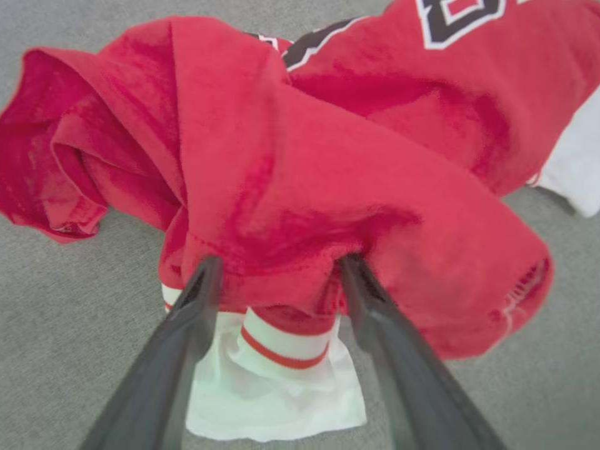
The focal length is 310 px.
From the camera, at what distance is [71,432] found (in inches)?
5.87

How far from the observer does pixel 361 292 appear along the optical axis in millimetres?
86

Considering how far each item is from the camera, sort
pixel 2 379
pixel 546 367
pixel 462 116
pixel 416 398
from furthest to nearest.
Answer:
pixel 546 367 → pixel 2 379 → pixel 462 116 → pixel 416 398

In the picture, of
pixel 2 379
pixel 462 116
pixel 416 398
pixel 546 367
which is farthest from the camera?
pixel 546 367

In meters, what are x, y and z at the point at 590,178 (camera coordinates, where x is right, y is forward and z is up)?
(0.193, 0.204, 0.031)

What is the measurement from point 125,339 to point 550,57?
0.243 m

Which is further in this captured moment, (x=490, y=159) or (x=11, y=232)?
(x=11, y=232)

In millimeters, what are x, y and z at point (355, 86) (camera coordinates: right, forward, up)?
(22, 120, 55)

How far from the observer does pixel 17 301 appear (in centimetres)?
15.5

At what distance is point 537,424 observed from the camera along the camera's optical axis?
0.192 m

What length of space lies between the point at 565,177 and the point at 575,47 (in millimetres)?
95

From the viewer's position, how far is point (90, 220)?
0.150m

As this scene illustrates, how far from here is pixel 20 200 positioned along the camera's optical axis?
130 mm

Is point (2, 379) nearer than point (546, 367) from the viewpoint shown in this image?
Yes

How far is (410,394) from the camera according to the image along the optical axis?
0.206 ft

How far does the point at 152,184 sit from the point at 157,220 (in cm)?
1.7

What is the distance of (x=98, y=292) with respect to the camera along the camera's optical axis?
16.0 centimetres

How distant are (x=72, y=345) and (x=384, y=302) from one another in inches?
6.55

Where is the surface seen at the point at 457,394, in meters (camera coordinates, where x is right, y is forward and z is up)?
(0.030, 0.059, -0.032)

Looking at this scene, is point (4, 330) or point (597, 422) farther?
point (597, 422)

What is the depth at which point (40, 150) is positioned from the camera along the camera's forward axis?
0.126 metres

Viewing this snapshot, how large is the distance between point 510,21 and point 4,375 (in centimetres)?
29.4

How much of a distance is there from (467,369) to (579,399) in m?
0.090
